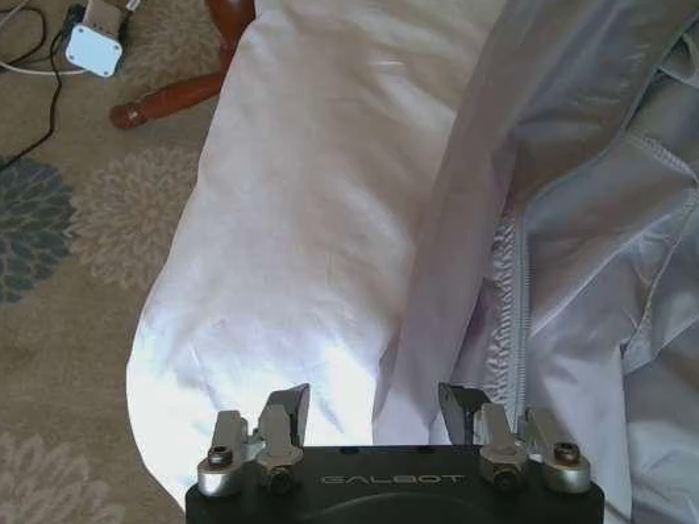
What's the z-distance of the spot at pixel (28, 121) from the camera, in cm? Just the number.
115.6

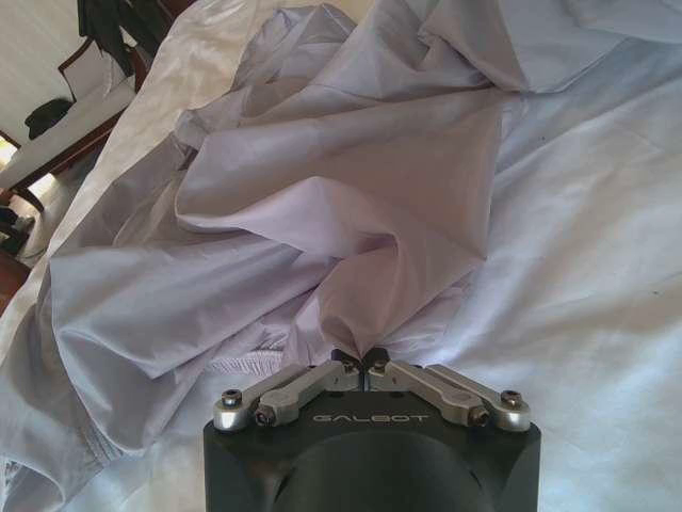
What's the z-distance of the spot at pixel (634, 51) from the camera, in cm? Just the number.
28.8

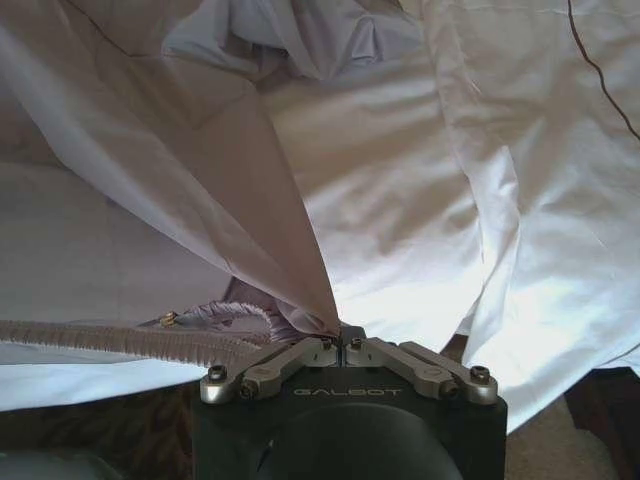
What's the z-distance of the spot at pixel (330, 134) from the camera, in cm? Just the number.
40.1

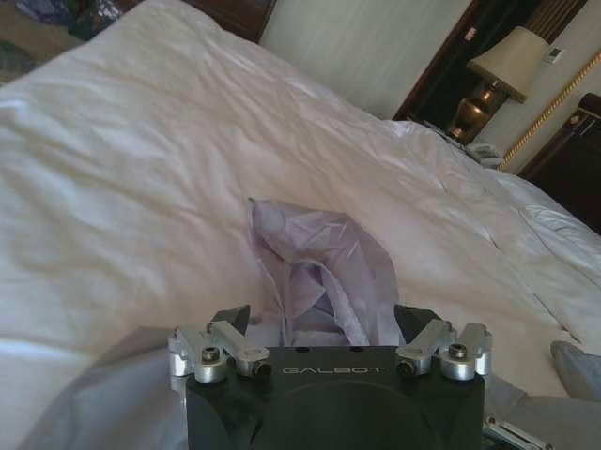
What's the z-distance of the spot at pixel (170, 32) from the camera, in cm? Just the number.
99.3

